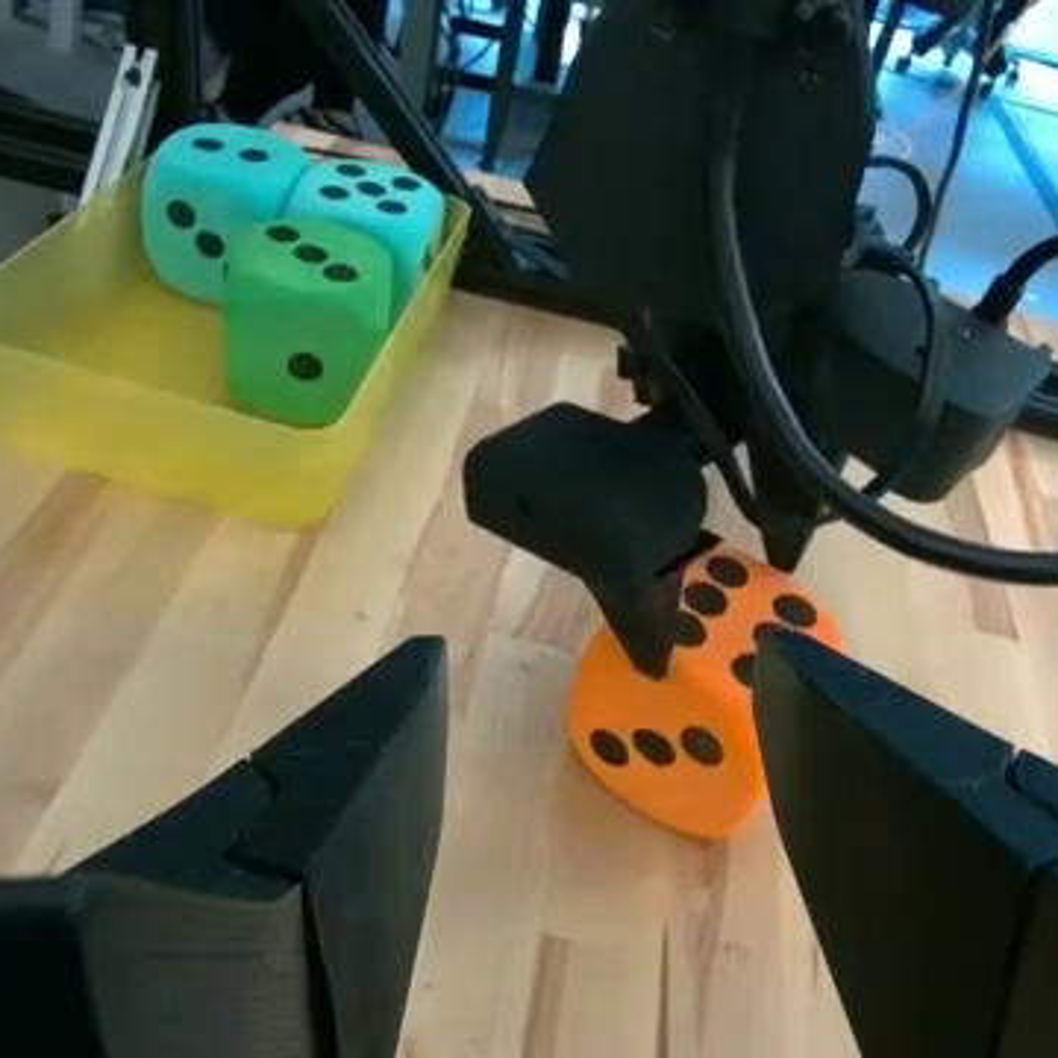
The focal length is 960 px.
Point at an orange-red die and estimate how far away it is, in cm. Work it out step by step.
Pixel: (662, 733)
Opposite edges: (632, 807), (759, 562)
Apparent size = √((759 - 632)² + (807 - 562)²) = 276 px
True size ≈ 10.4 cm
Depth = focal length · true size / apparent size = 960 · 10.4 / 276 = 36.2 cm
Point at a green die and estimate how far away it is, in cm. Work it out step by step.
Pixel: (310, 268)
Opposite edges: (224, 315), (388, 330)
Apparent size = √((388 - 224)² + (330 - 315)²) = 165 px
True size ≈ 7.8 cm
Depth = focal length · true size / apparent size = 960 · 7.8 / 165 = 45.4 cm
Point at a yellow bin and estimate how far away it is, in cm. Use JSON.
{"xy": [80, 289], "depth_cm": 51.0}
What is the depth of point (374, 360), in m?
0.466
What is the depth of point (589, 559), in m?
0.241
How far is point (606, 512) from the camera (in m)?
0.236
